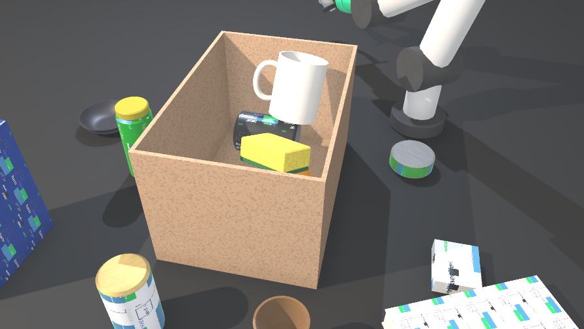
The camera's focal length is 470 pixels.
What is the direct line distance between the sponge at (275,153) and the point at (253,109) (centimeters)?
~29.3cm.
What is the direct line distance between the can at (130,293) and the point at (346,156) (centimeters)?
~52.8cm.
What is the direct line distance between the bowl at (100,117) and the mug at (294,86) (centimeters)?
~50.5cm.
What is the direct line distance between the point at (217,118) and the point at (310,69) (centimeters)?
~24.6cm.
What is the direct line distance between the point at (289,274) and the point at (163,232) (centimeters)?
~19.8cm.
